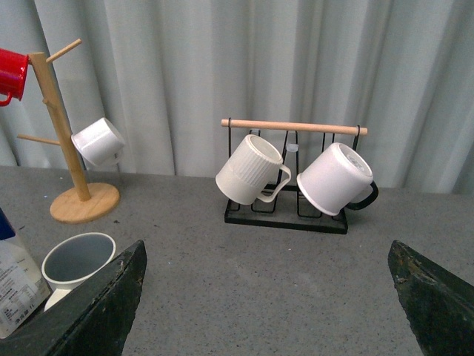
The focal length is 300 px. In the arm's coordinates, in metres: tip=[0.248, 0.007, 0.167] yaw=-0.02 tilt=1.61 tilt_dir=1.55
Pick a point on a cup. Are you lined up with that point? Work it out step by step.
Cup: pixel (78, 259)
Where the gripper would land if lowered straight down: below the picture
Gap right in the picture ≈ -0.224 m
Gap up in the picture ≈ 0.215 m
Picture right, in the arm's axes = (cos(yaw), sin(yaw)) = (cos(-0.02), sin(-0.02)) = (1.000, -0.020)
Picture up, in the arm's axes = (-sin(yaw), cos(yaw)) = (0.020, 1.000)
Move = gap right × picture right + gap up × picture up = -0.224 × (1.000, -0.020) + 0.215 × (0.020, 1.000) = (-0.220, 0.219) m
Target = tip + move = (0.248, 0.007) + (-0.220, 0.219) = (0.028, 0.226) m
Length of the move = √((-0.220)² + 0.219²) = 0.310 m
Lined up (within 0.02 m)? 0.310 ≥ 0.02, so no
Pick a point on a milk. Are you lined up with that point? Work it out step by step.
Milk: pixel (11, 290)
Where the gripper would land if lowered straight down: below the picture
Gap right in the picture ≈ -0.271 m
Gap up in the picture ≈ 0.158 m
Picture right, in the arm's axes = (cos(yaw), sin(yaw)) = (cos(-0.02), sin(-0.02)) = (1.000, -0.020)
Picture up, in the arm's axes = (-sin(yaw), cos(yaw)) = (0.020, 1.000)
Move = gap right × picture right + gap up × picture up = -0.271 × (1.000, -0.020) + 0.158 × (0.020, 1.000) = (-0.268, 0.163) m
Target = tip + move = (0.248, 0.007) + (-0.268, 0.163) = (-0.020, 0.170) m
Length of the move = √((-0.268)² + 0.163²) = 0.314 m
Lined up (within 0.02 m)? 0.314 ≥ 0.02, so no
